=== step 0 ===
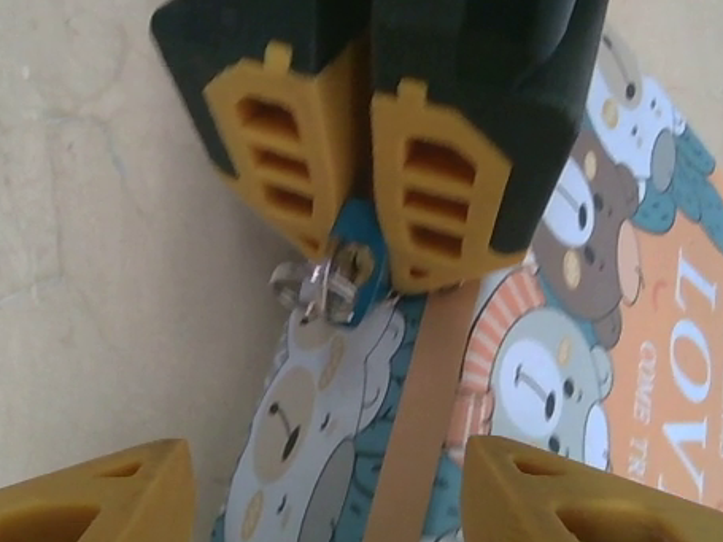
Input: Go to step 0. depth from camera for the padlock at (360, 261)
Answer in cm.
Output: 11.3 centimeters
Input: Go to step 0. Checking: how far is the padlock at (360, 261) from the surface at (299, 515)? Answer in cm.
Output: 6.3 centimeters
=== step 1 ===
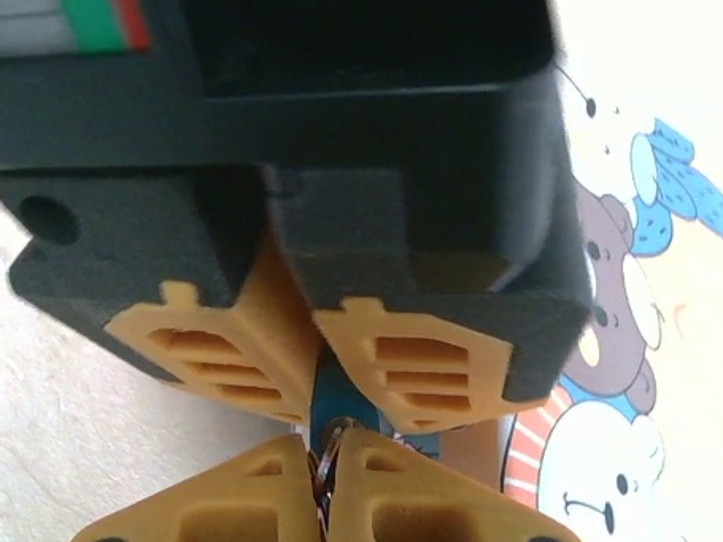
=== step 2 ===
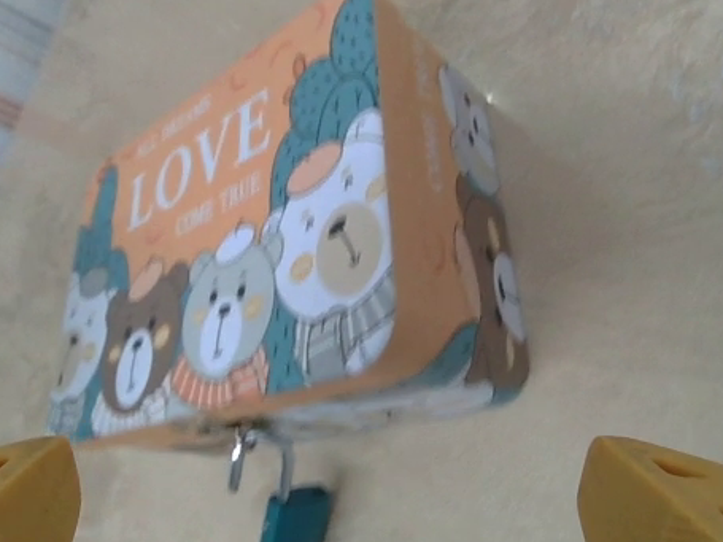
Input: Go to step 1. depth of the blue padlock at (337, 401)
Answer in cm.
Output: 9.0 centimeters
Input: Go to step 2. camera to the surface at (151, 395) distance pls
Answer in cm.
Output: 19.4 centimeters
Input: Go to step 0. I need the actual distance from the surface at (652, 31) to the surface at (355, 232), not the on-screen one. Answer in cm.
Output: 32.8 centimeters
